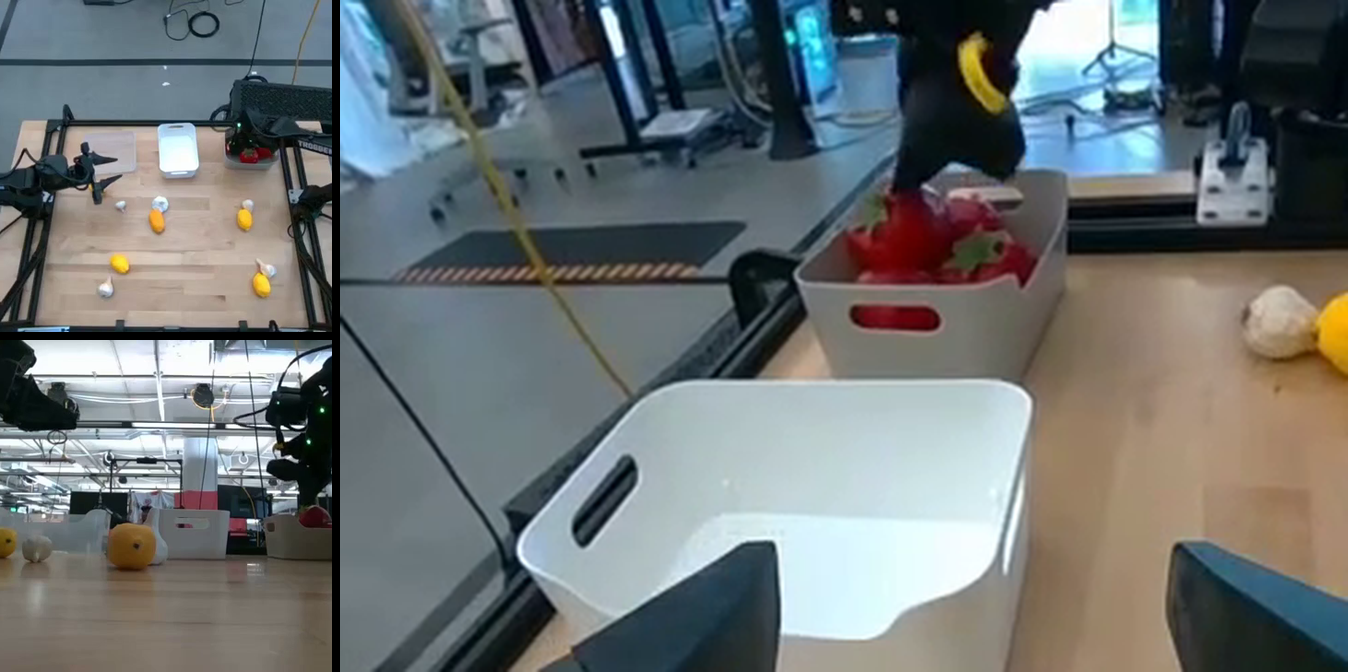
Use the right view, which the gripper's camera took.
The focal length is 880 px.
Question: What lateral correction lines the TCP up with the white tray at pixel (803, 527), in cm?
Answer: left by 6.3 cm

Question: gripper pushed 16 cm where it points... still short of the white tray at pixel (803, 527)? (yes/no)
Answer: yes

